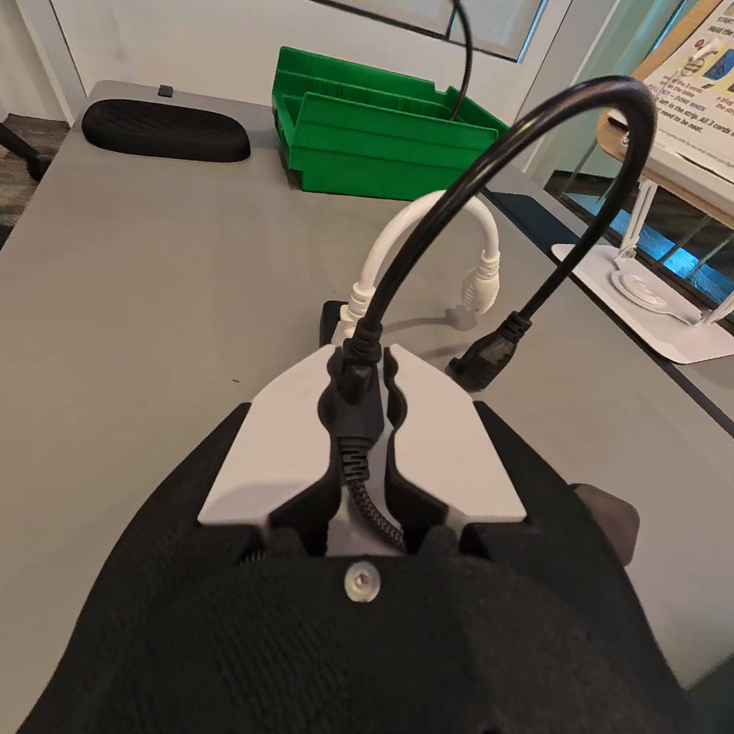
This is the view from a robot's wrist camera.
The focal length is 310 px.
Where along the depth axis is the white stand @ (635, 309), counting from the camera? (in cm) Tell me briefly.
Answer:
Its depth is about 38.7 cm.
Where along the depth axis is the spot at pixel (18, 88), counting from the camera? (in cm) Tell me briefly.
Answer:
Its depth is about 173.9 cm.
Where along the depth axis is the dark power strip @ (357, 417), counting from the camera? (in cm) Tell me briefly.
Answer:
Its depth is about 18.6 cm.
Where along the depth axis is the green bin @ (377, 159), counting from the camera? (in cm) Tell me briefly.
Answer:
Its depth is about 38.6 cm.
Where along the depth axis is the grey table @ (159, 278), counting from the camera? (in cm) Tell me briefly.
Answer:
Its depth is about 25.6 cm.
